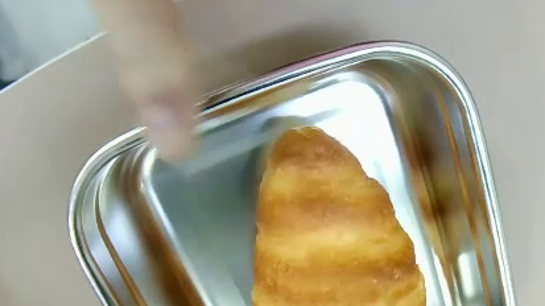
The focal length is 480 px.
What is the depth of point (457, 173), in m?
0.168
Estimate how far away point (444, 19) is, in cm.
17.5
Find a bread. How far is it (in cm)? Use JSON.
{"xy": [335, 278], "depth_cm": 14.6}
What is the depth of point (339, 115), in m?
0.181
